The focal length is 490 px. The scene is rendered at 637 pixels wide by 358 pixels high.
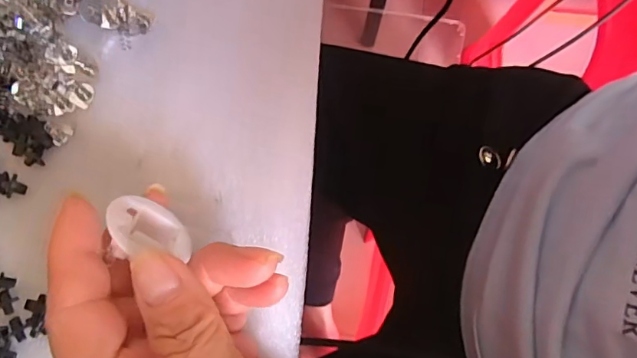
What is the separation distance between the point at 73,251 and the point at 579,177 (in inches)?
9.78

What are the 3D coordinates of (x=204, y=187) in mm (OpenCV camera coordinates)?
(-51, 4, 210)

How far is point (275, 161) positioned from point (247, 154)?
0.042 ft

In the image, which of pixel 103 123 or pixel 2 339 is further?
pixel 103 123

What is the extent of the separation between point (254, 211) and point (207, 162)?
31 millimetres

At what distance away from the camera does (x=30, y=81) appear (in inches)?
8.45

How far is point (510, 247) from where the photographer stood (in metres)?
0.284

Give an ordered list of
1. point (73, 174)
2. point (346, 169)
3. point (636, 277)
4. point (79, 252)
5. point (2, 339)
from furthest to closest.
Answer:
point (346, 169) > point (636, 277) > point (73, 174) > point (2, 339) > point (79, 252)

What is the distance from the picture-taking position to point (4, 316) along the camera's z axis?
0.183 meters

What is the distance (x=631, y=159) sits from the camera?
0.269 meters

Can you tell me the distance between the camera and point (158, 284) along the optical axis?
14.4 cm

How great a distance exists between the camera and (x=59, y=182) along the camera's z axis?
204 millimetres

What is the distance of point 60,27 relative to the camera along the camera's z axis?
0.226m

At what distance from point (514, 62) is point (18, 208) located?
0.843 m

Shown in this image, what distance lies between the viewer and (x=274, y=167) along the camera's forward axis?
214 mm

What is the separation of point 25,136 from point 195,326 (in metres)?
0.136

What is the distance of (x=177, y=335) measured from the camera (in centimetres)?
13.6

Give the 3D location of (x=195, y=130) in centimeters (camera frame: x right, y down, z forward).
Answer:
(-5.6, -2.2, 21.6)

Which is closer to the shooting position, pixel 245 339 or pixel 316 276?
pixel 245 339

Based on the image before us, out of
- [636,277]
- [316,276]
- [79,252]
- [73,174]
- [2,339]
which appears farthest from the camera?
[316,276]

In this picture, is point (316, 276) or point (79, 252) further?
point (316, 276)

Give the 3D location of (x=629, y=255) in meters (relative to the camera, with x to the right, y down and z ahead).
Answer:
(0.139, 0.035, 0.240)
